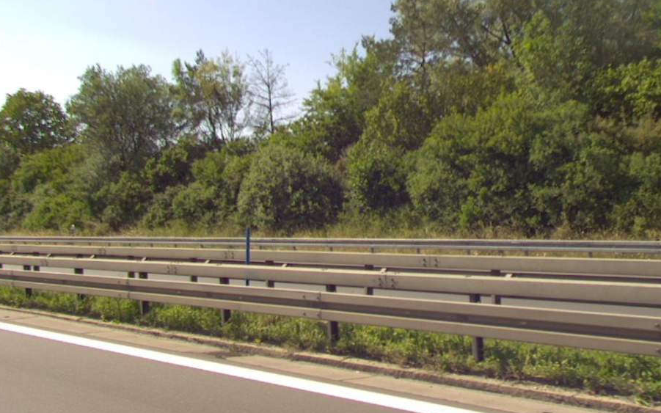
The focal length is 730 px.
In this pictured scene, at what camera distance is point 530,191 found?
26778mm

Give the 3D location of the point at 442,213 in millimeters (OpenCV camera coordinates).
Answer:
(4544, 261, 29452)

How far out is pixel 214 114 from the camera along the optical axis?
47539 mm

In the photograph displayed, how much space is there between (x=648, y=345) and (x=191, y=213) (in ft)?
121

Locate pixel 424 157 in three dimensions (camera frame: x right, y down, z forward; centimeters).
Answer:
(409, -208, 3156)

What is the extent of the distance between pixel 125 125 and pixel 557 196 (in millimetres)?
31323

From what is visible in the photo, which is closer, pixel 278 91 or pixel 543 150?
pixel 543 150

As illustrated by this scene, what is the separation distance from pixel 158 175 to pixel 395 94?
1728cm

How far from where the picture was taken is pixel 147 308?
1131cm

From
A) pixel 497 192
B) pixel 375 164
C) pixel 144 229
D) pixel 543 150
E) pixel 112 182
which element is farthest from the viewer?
pixel 112 182

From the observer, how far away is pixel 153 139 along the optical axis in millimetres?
49317

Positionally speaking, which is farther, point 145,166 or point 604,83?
point 145,166

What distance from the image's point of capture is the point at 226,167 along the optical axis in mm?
41841

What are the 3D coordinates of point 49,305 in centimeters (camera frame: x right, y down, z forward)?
(-503, 173, 1328)

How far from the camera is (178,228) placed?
42.2 metres

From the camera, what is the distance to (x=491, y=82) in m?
33.4

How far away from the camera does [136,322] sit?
1111 centimetres

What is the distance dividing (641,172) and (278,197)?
56.2 ft

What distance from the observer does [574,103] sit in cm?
2659

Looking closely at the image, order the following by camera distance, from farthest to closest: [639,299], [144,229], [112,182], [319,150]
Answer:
[112,182] → [144,229] → [319,150] → [639,299]

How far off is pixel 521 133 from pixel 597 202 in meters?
3.93

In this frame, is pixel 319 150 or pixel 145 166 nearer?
pixel 319 150

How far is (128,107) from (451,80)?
26.7 metres
